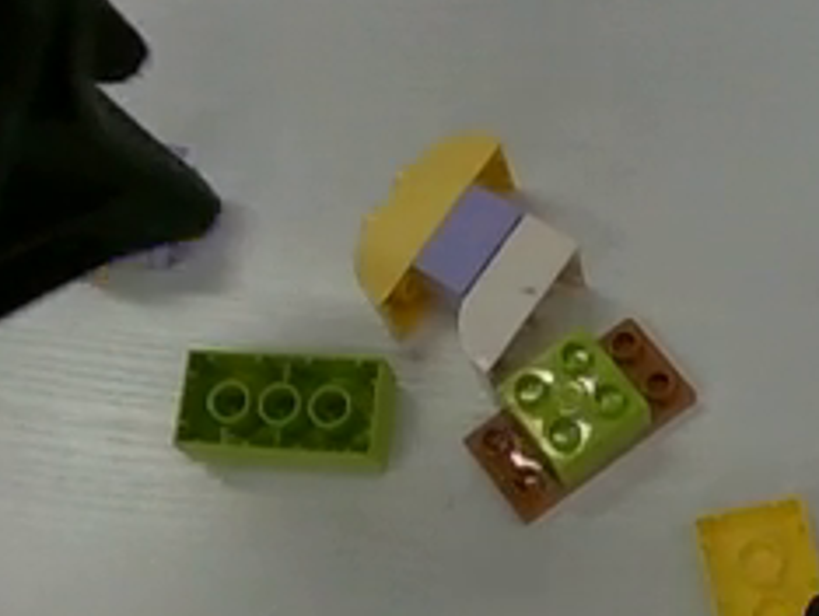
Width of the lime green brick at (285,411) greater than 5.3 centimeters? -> no
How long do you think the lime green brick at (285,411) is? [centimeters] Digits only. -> 6.7
